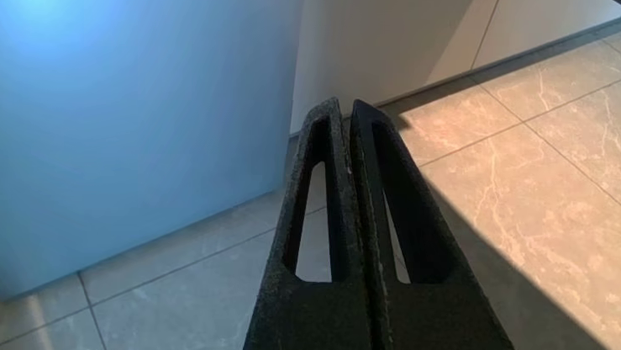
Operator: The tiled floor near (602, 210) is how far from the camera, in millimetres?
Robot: The tiled floor near (602, 210) sits about 1303 mm away.
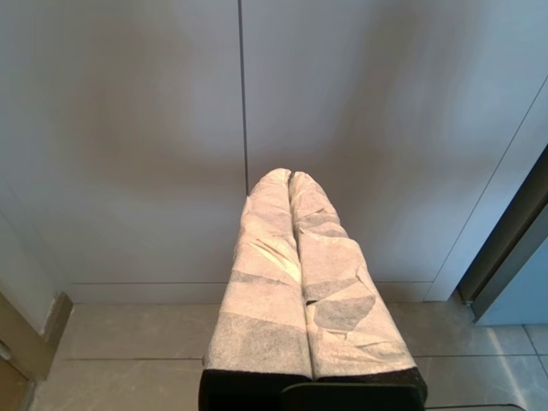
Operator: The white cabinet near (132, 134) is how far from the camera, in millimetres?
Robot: The white cabinet near (132, 134) sits about 674 mm away.
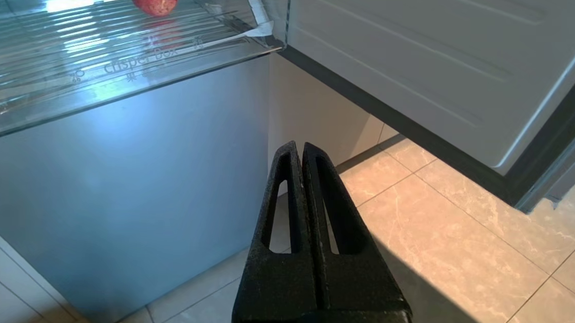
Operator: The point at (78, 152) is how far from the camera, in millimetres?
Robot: The point at (78, 152) sits about 589 mm away.
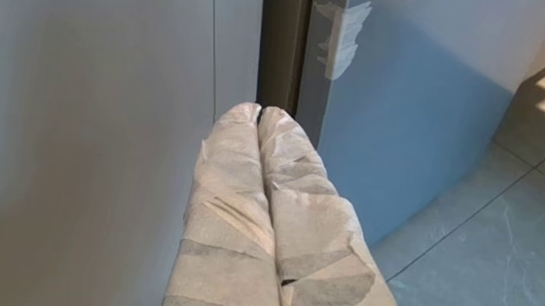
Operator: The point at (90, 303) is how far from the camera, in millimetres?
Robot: The point at (90, 303) sits about 753 mm away.
